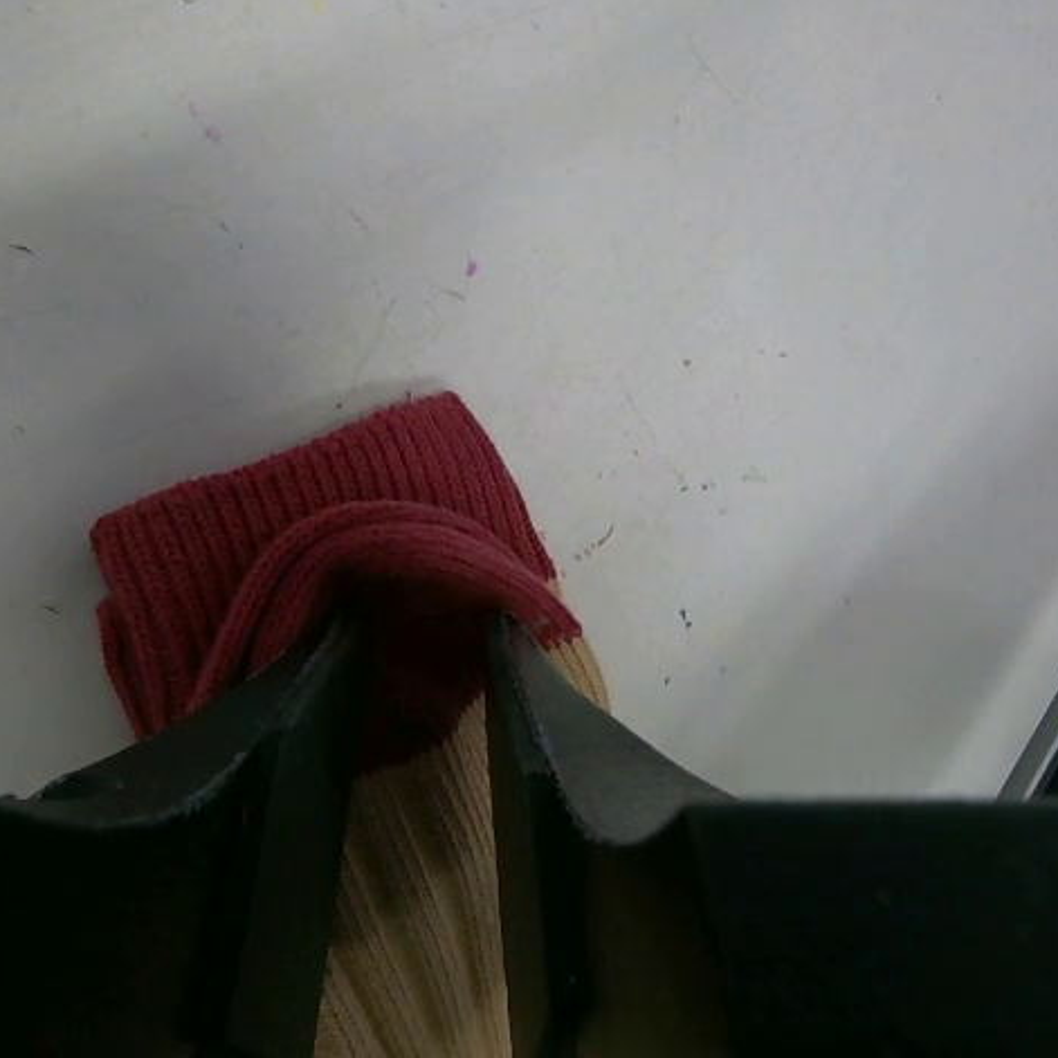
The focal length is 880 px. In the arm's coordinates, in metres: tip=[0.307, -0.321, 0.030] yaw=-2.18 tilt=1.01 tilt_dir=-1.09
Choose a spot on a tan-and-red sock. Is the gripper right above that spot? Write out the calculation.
Tan-and-red sock: at (329, 546)
Where the gripper would land: (420, 629)
Gap right in the image ≈ -0.018 m
Gap up in the image ≈ 0.014 m
Image right, in the arm's axes = (cos(yaw), sin(yaw)) = (cos(-2.18), sin(-2.18)) = (-0.572, -0.820)
Image up, in the arm's axes = (-sin(yaw), cos(yaw)) = (0.820, -0.572)
Move = gap right × image right + gap up × image up = -0.018 × (-0.572, -0.820) + 0.014 × (0.820, -0.572) = (0.022, 0.007) m
Target = tip + move = (0.307, -0.321) + (0.022, 0.007) = (0.329, -0.314) m
Distance to move = √(0.022² + 0.007²) = 0.023 m
Lined up (within 0.02 m)? 0.023 ≥ 0.02, so no
